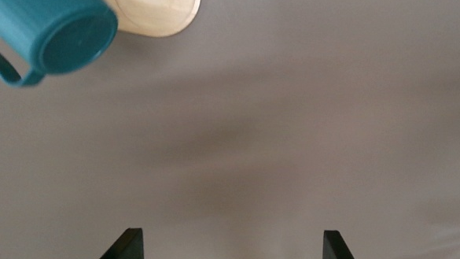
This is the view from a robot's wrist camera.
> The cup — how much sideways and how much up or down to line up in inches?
5.4 inches left; 5.0 inches up.
